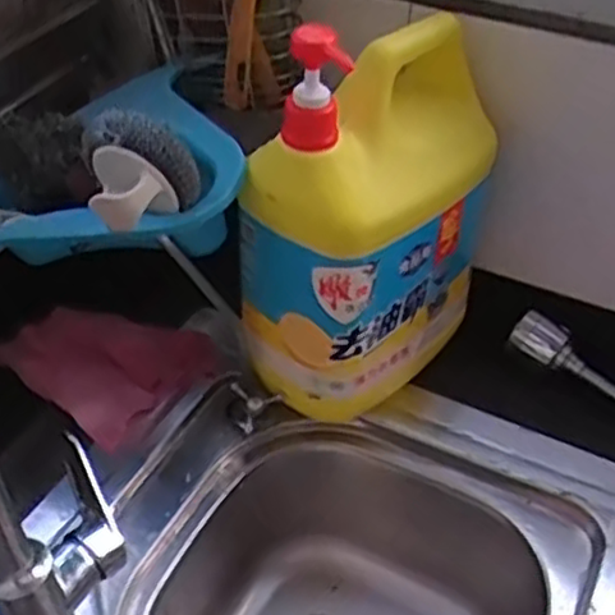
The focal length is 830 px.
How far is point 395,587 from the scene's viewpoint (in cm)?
78.0

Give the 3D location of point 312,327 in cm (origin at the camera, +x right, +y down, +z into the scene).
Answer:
(0.4, 1.5, 62.2)

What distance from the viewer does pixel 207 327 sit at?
800 millimetres

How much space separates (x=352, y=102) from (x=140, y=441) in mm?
335

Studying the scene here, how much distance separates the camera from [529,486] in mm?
677

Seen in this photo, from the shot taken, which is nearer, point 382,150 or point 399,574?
point 382,150

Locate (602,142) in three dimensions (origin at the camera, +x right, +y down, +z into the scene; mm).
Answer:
(232, -129, 647)

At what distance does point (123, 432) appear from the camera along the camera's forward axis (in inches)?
27.58

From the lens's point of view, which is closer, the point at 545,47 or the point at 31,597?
the point at 31,597

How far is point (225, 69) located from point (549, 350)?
37.7 centimetres

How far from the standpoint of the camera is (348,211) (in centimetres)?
56.6

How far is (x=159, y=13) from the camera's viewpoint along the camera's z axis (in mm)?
699

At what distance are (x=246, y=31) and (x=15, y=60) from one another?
24.0cm

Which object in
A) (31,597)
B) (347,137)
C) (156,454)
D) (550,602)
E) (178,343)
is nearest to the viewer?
(31,597)

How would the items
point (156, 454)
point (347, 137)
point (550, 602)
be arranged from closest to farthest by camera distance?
1. point (347, 137)
2. point (550, 602)
3. point (156, 454)

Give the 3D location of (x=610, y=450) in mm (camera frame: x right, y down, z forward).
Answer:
(257, 121, 696)

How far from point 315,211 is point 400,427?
0.242m

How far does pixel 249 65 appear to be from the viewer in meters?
0.666

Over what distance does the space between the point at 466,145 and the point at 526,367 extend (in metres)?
0.242

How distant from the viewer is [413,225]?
1.939 feet

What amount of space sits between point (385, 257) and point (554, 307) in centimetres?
23.4

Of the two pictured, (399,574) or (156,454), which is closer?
(156,454)

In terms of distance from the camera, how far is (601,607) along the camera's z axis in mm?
588
